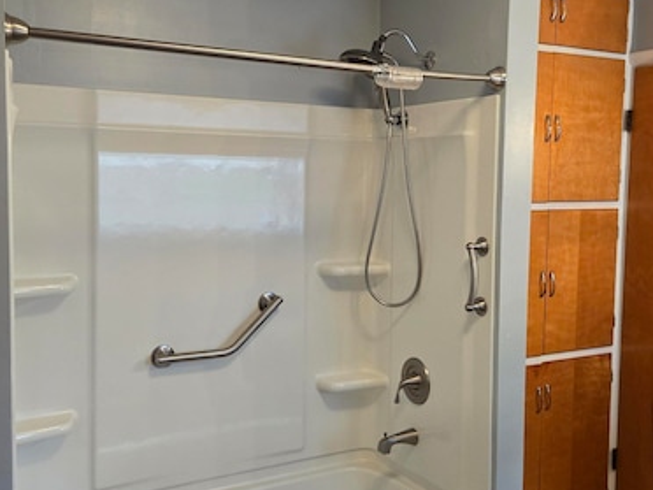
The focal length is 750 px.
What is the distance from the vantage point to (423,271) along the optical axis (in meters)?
2.69

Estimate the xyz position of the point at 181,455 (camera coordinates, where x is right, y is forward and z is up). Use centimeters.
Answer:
(-50, 263, -73)

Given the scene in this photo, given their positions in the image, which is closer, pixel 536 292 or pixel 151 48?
pixel 151 48

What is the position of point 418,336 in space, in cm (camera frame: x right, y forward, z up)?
(34, 275, -33)

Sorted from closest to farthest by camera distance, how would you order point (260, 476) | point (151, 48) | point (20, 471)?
point (151, 48)
point (20, 471)
point (260, 476)

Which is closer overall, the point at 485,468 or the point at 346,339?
the point at 485,468

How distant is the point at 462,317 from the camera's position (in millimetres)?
2519

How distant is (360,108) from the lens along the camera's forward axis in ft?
9.36

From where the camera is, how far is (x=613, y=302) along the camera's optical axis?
10.2 ft

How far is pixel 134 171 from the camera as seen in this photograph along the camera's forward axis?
245 cm

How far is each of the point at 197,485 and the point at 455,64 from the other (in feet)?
5.65

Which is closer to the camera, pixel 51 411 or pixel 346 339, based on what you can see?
pixel 51 411

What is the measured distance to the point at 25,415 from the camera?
2.36 m

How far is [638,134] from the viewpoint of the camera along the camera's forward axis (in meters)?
3.03

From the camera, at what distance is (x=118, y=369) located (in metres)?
2.49

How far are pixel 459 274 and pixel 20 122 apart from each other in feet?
4.82

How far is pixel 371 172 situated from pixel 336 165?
0.16m

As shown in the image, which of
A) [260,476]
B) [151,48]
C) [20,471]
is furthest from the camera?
[260,476]

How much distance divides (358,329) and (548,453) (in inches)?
36.3

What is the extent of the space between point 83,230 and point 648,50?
2268 mm

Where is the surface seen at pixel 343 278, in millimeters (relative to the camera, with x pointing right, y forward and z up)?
(65, 2882, -128)

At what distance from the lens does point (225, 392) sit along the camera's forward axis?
2.69m

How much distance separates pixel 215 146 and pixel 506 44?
1.02 m
